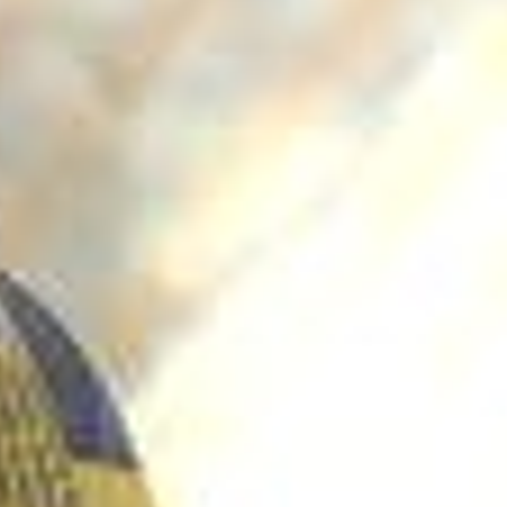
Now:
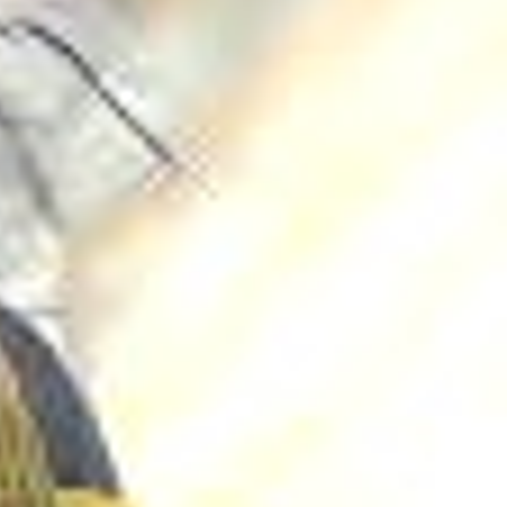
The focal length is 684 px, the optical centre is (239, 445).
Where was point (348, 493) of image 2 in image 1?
[118, 245]
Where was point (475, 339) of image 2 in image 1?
[245, 44]
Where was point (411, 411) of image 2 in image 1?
[177, 139]
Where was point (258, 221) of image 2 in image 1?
out of view
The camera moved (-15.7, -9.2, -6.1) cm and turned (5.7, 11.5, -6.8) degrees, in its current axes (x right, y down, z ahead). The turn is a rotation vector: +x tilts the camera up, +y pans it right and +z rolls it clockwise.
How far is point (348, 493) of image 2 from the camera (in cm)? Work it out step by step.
In image 1: (118, 245)
Lens distortion: small
Corrected for the turn = (118, 245) rotated by (-5.7, -11.5, 6.8) degrees = (-4, 287)
Disparity in x = -4 - 348 = -352 px
Pixels from centre = -4 - 239 = -243 px
Depth = (focal length · move right - pixels from centre · move ahead) / disparity = (684 · (-15.7) - (-243) · (-6.1)) / (-352) = (-10738.8 - 1482.3) / (-352) = -12221.1 / (-352) = 34.7 cm
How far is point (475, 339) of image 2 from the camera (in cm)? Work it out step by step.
In image 1: (245, 44)
Lens distortion: too large to triangulate
Depth by eye ≈ 34.4 cm
